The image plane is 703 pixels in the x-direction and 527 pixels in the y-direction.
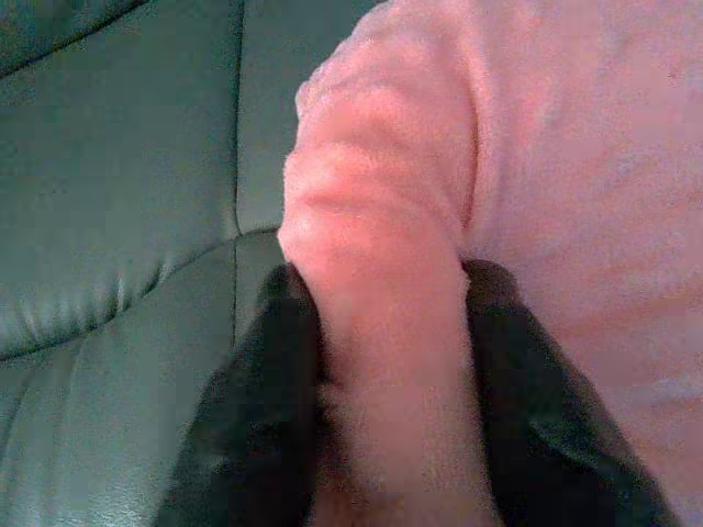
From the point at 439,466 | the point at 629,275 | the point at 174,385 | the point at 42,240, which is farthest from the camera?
the point at 42,240

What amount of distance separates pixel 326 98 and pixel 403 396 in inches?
2.87

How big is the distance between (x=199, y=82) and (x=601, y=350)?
29.0 cm

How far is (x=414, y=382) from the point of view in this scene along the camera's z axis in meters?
0.067

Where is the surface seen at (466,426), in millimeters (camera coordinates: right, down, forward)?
(16, 24, 65)

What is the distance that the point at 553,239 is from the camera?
3.80 inches

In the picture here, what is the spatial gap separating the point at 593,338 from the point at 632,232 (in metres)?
0.025

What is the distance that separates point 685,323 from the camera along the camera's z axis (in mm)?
82

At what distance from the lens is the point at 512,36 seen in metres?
0.110

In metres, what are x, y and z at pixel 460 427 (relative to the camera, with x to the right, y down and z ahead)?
(0.015, 0.024, 0.065)

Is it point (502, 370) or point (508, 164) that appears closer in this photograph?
point (502, 370)

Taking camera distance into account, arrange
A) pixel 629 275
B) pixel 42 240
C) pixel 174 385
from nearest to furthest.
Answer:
1. pixel 629 275
2. pixel 174 385
3. pixel 42 240

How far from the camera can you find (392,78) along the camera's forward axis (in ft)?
0.331

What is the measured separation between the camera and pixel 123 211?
26.1 cm

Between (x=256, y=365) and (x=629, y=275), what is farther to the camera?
(x=629, y=275)

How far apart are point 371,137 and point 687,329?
71mm

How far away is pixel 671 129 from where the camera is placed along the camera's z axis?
0.096 metres

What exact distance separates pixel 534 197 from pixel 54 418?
0.243 meters

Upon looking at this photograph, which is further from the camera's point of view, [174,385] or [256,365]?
[174,385]

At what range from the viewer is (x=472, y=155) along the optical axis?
0.100 m

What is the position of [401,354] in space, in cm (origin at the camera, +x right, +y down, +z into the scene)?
(0.7, 1.4, 6.9)

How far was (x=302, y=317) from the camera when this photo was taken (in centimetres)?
7.2
